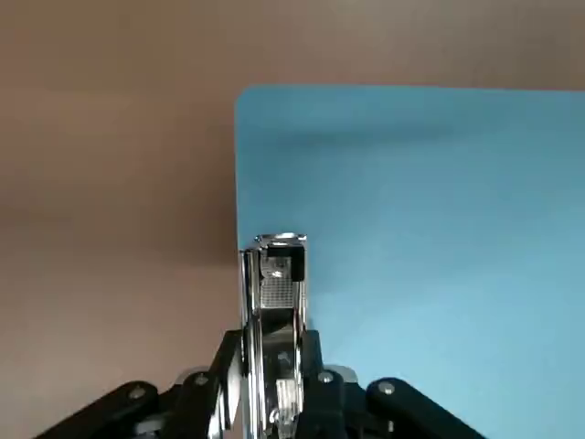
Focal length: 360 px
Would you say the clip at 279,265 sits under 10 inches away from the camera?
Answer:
Yes.
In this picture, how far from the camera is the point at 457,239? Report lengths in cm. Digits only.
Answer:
15.1
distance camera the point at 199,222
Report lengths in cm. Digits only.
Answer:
30.0
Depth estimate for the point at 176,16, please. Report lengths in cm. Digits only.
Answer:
27.7
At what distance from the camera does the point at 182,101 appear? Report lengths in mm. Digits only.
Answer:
286
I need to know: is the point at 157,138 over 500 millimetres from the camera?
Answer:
No.
